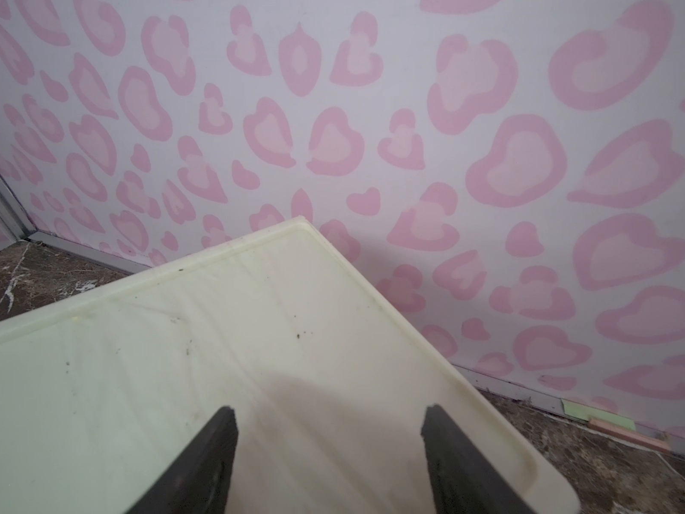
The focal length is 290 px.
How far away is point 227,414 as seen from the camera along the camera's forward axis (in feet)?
0.277

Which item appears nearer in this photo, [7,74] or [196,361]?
[196,361]

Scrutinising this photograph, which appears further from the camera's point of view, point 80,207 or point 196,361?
point 80,207

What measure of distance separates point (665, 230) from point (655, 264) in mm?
32

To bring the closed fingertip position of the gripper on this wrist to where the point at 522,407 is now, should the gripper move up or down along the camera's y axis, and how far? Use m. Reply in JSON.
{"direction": "down", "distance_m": 0.115}

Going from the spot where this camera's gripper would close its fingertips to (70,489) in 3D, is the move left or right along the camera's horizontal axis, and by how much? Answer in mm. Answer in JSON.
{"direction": "left", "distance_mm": 92}

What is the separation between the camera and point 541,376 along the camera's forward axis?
0.371 m

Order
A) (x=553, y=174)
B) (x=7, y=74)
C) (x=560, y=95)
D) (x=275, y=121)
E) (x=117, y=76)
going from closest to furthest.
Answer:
(x=560, y=95) < (x=553, y=174) < (x=275, y=121) < (x=117, y=76) < (x=7, y=74)

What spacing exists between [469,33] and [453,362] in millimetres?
349

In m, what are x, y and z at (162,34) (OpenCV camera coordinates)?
(-0.177, -0.203, 0.273)

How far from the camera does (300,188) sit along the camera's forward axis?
322 mm

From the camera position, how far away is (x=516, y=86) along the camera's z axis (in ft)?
0.728

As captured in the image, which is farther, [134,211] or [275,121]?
[134,211]

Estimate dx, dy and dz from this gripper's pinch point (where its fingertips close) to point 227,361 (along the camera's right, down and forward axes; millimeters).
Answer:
(-55, -1, 50)

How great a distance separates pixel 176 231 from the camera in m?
0.424

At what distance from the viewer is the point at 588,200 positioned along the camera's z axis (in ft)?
0.818

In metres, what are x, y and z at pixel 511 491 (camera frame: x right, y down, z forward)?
(0.036, 0.047, 0.064)

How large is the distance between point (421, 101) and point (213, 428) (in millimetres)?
255

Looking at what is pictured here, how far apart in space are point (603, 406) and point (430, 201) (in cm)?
33.1

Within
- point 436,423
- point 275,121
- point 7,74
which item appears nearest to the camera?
point 436,423

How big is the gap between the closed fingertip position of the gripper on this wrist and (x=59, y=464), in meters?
0.102

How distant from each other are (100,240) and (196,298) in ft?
1.615

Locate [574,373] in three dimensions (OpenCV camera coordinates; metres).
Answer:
(0.272, 0.128, 0.353)

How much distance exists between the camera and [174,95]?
30.3cm

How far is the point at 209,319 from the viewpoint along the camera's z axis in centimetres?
15.5

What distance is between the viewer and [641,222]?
9.76 inches

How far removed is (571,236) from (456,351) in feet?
0.623
